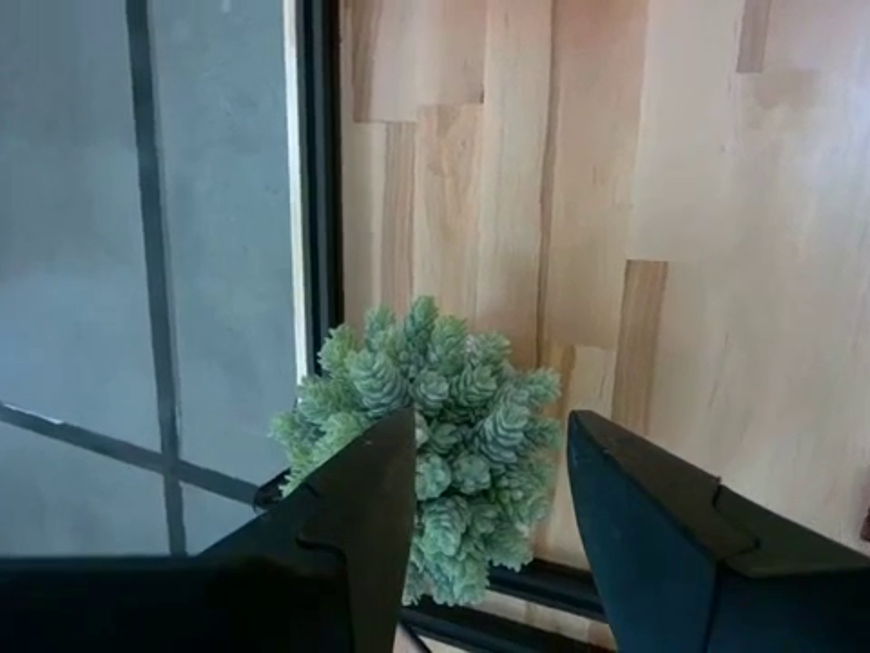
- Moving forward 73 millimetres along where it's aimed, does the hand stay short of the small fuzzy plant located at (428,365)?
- Yep.
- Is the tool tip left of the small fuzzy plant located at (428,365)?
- Nope.
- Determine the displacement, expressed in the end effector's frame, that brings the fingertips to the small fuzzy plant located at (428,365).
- Left: 17 millimetres; down: 59 millimetres; forward: 169 millimetres.
